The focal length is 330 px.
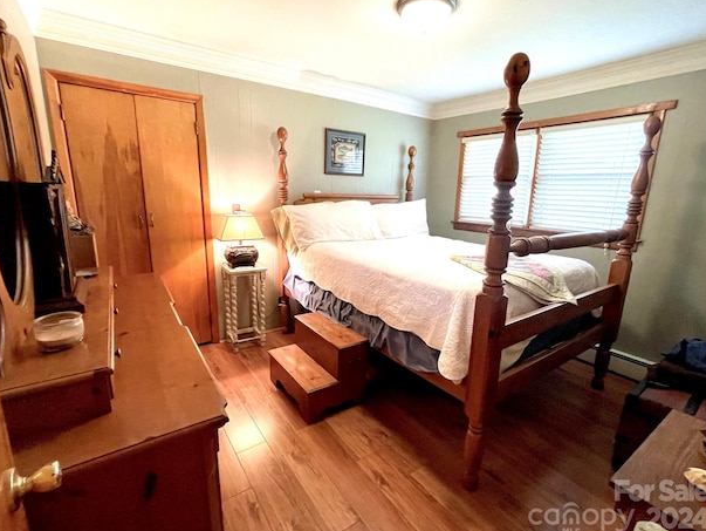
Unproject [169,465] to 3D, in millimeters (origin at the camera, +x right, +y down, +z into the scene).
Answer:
(-421, 460, 775)

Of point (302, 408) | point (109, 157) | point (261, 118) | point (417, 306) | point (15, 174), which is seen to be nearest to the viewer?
point (15, 174)

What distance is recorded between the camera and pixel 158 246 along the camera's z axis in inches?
100

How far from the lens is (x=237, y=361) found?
2612mm

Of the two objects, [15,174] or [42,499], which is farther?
[15,174]

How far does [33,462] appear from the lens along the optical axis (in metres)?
0.65

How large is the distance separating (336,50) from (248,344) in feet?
7.85

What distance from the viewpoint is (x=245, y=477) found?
1.55m

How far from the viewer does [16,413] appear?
0.68 m

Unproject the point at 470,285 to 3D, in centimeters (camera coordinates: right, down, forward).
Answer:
(54, 9, 151)

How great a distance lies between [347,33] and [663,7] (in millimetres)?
1687

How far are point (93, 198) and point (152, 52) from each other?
107cm

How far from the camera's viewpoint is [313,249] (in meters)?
2.56

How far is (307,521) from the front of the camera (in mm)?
1350

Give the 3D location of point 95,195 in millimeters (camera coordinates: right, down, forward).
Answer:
(-1734, -473, 2299)

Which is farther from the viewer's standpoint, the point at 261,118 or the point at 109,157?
the point at 261,118

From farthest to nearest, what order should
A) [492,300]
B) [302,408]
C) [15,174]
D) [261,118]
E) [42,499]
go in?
[261,118]
[302,408]
[492,300]
[15,174]
[42,499]

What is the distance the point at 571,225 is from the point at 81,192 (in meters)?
3.67

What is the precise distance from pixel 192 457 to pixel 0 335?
47 centimetres

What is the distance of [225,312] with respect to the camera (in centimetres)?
288

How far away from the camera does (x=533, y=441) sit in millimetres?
1796

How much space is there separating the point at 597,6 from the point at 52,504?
9.18 feet

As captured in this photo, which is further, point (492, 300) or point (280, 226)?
point (280, 226)
